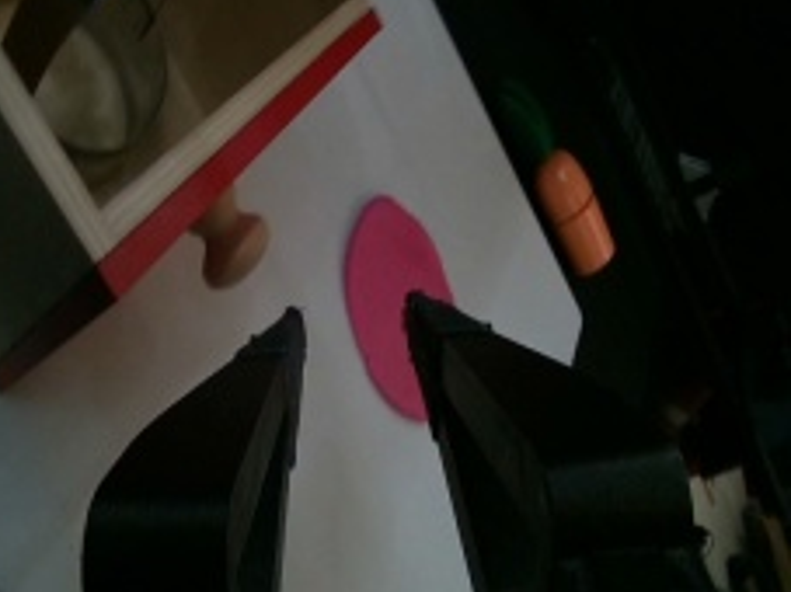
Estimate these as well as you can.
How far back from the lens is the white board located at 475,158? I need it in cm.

37.0

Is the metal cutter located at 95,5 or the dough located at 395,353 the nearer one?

metal cutter

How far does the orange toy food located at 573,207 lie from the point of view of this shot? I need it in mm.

410

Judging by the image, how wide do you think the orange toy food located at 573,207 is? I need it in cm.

3.6

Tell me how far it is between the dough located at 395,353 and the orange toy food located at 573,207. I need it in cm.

21.7

